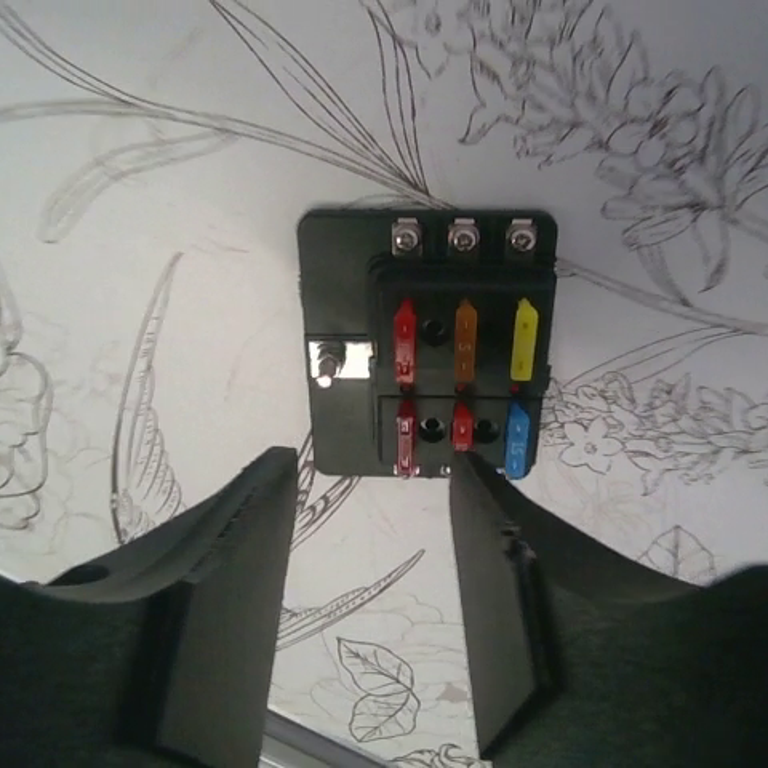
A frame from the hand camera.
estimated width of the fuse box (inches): 2.8
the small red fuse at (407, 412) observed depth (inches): 6.9
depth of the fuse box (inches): 6.4
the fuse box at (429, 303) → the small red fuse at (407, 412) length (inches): 1.2
